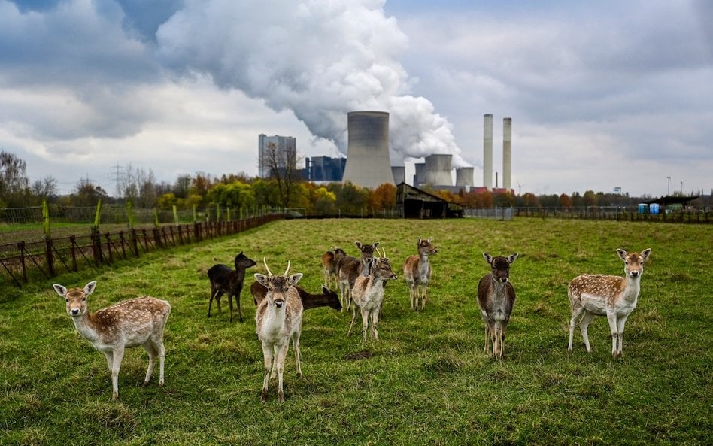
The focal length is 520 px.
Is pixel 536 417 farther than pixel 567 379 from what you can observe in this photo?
No

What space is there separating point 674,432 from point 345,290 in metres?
8.01

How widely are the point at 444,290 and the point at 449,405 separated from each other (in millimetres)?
7464

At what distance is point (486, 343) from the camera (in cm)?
793

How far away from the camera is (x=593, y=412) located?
5461 mm

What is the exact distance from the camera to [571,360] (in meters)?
7.30

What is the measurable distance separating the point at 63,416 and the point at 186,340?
3045mm

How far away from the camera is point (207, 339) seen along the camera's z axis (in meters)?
8.82

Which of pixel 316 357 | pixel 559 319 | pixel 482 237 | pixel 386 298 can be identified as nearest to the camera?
pixel 316 357

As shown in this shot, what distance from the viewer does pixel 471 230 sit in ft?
114

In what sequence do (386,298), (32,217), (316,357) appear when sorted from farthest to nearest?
(32,217) → (386,298) → (316,357)

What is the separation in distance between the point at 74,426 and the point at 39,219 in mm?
15903

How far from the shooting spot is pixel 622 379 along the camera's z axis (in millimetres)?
6332

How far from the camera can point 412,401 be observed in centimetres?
595

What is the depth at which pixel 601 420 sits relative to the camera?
5.33 metres

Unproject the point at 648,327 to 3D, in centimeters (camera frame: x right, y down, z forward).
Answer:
(498, 178, 880)

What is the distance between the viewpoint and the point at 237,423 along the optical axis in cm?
561

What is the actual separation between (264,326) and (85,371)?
295 cm

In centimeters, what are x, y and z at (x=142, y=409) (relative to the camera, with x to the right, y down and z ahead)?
(-251, 219, 606)

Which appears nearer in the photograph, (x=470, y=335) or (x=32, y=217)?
(x=470, y=335)

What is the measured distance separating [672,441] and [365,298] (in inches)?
189

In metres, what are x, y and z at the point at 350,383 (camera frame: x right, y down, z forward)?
(-0.07, 2.03, 6.55)
